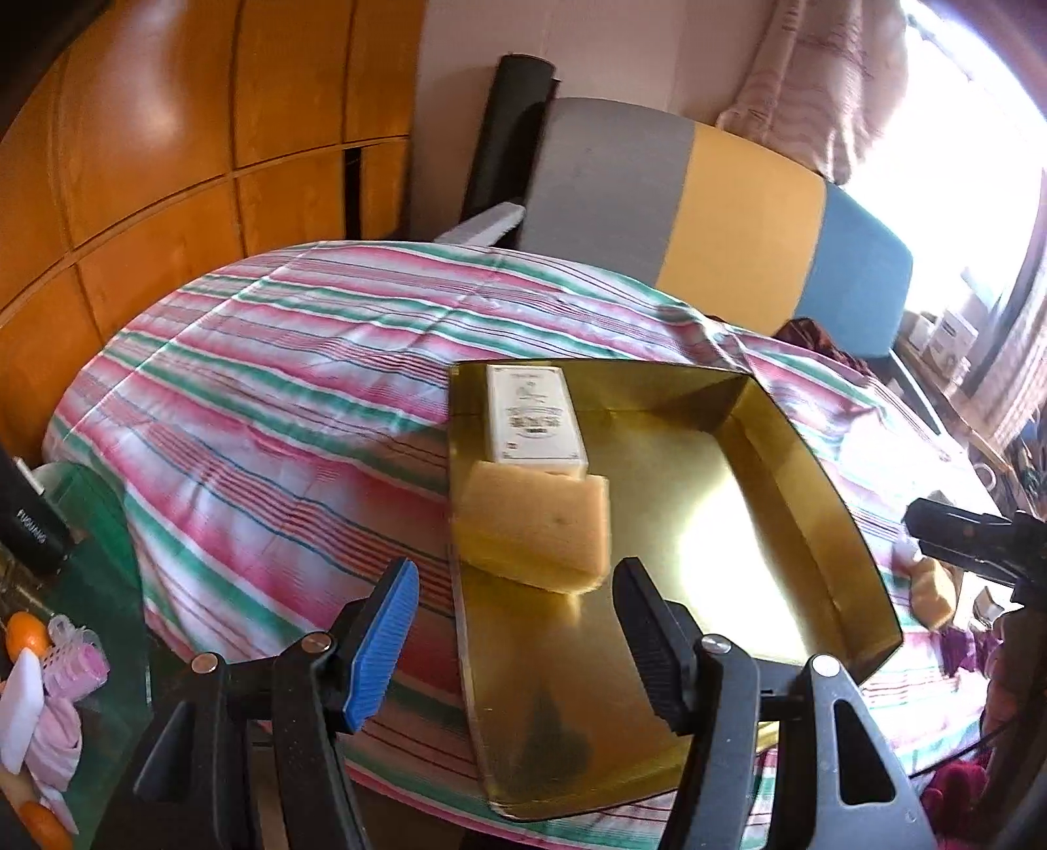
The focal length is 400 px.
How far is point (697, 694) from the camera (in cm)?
6.3
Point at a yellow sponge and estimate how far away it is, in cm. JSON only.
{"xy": [540, 529], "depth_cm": 18.8}
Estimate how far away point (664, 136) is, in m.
0.694
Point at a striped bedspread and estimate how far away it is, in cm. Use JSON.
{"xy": [263, 420], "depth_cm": 28.5}
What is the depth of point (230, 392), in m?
0.303
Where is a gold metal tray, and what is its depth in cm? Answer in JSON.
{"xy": [725, 506], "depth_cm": 27.7}
